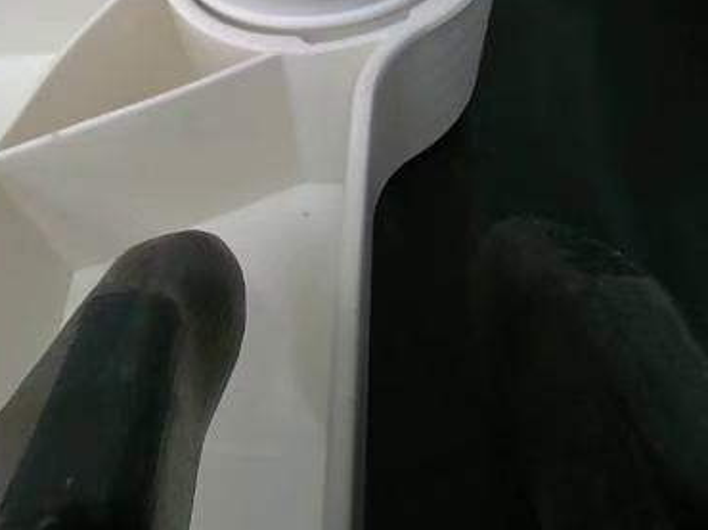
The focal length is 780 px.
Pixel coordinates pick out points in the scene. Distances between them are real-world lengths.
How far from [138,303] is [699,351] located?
49mm

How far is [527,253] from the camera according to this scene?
0.289ft

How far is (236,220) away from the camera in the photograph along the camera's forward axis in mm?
155

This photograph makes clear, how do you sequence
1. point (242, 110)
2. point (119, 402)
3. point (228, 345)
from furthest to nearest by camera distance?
point (242, 110)
point (228, 345)
point (119, 402)

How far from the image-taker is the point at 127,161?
0.450ft

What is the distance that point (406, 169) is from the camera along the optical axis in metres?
0.154

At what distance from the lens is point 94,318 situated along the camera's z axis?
0.231 feet

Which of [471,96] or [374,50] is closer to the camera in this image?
[374,50]

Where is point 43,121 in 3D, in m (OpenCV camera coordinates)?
(-0.060, -0.027, 0.143)

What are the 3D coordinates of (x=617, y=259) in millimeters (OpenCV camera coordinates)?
(27, -1, 82)

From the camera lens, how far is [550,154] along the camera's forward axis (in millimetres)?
151

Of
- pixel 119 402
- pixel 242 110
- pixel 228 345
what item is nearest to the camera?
pixel 119 402

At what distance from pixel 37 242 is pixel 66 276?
0.43 inches

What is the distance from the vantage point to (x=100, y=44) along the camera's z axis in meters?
0.146

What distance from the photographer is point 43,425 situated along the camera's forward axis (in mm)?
60

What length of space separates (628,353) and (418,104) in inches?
2.98

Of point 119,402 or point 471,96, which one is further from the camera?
point 471,96

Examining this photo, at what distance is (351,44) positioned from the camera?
0.392 ft

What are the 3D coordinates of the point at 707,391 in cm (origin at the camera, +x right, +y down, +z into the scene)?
(2.7, 1.0, 6.4)

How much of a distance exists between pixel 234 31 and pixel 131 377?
75 millimetres

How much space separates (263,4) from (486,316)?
0.059m

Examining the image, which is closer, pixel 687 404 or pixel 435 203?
pixel 687 404
